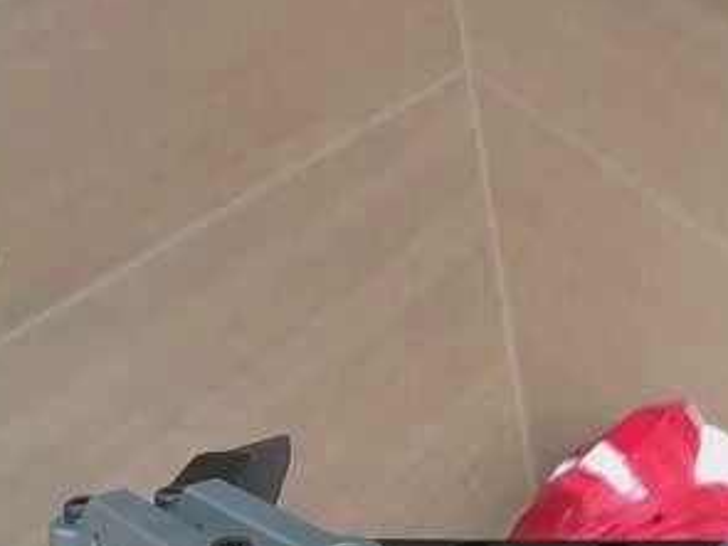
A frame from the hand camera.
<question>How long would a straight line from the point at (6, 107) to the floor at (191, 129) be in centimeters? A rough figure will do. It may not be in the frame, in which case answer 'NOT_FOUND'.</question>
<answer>Approximately 6 cm.</answer>
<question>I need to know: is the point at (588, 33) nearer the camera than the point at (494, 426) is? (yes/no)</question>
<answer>No.</answer>
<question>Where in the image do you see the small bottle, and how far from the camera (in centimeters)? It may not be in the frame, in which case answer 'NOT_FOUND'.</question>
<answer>NOT_FOUND</answer>
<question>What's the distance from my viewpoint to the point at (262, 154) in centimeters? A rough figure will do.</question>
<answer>Approximately 35 cm.</answer>
